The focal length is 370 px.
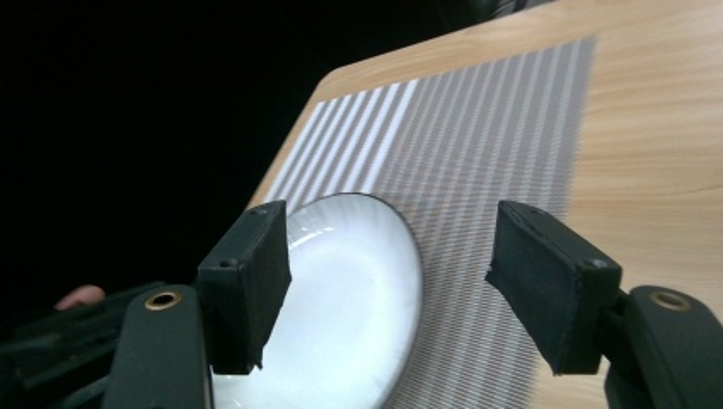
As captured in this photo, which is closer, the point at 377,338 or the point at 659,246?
the point at 659,246

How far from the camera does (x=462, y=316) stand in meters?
0.210

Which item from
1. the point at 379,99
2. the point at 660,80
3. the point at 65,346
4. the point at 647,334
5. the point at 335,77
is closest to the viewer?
the point at 647,334

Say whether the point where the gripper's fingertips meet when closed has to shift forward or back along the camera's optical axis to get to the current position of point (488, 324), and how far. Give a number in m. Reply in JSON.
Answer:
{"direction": "forward", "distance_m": 0.086}

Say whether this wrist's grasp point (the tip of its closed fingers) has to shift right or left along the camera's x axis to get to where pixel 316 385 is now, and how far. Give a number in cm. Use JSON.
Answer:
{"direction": "left", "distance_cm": 3.8}

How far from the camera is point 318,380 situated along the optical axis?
24.2 cm

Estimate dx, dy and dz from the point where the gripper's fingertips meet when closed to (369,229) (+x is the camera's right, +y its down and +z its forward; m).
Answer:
(-0.003, 0.012, 0.156)

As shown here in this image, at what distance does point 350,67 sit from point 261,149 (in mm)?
487

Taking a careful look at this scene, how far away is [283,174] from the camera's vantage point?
414 mm

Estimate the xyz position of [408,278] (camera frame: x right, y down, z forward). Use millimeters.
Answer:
(29, 45, 225)

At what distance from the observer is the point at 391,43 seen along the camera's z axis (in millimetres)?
1414

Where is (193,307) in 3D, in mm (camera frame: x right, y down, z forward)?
(-30, 19, 66)

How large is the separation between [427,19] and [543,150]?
127.4 cm

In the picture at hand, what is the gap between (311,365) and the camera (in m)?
0.252

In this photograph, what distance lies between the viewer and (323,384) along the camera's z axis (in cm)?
23.8

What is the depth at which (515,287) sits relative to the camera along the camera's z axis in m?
0.093

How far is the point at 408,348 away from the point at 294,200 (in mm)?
209

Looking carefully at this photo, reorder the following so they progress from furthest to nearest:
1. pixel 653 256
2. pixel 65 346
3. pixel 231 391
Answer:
pixel 231 391, pixel 65 346, pixel 653 256

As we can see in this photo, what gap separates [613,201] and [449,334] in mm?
113

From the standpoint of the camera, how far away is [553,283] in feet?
0.253

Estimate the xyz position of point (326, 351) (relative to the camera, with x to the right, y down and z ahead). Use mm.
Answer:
(-23, 100, 250)

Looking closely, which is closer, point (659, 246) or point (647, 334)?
point (647, 334)

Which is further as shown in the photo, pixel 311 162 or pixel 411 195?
pixel 311 162

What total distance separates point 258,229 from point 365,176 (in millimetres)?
247

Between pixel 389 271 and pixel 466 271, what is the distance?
0.160 ft

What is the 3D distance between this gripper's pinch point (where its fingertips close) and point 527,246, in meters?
0.040

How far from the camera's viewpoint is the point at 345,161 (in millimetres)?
359
